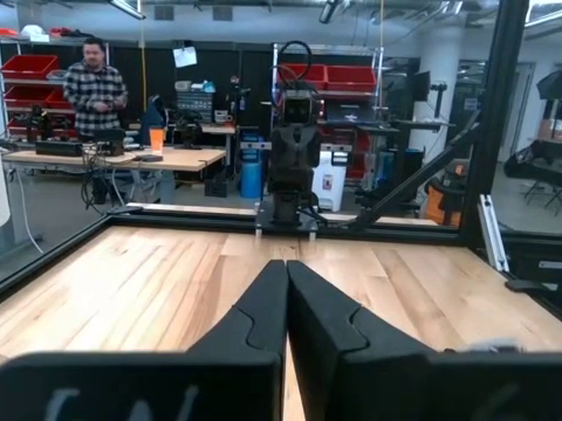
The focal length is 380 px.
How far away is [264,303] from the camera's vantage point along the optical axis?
0.08m

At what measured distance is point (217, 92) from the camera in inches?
173.16

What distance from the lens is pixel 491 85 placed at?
0.68 metres

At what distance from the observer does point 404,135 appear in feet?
12.53

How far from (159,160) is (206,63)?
277.1 centimetres

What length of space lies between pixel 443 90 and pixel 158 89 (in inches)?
122.61

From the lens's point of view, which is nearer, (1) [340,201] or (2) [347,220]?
(2) [347,220]

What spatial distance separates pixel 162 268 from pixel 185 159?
1.55 m

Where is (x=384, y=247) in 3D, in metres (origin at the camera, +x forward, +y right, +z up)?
(0.731, 0.194, -0.070)

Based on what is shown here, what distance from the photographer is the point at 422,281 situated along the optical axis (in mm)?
598

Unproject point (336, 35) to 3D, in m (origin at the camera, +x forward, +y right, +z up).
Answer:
(4.482, 0.641, 2.042)

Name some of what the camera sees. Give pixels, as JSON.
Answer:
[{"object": "person", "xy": [98, 94]}]

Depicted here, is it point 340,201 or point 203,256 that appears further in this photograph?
point 340,201

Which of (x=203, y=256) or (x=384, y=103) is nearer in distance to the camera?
(x=203, y=256)

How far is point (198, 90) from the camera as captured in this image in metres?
4.23

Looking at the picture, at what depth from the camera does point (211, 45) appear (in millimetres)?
4314

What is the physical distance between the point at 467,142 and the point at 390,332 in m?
0.73

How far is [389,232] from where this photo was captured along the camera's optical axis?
2.503 ft
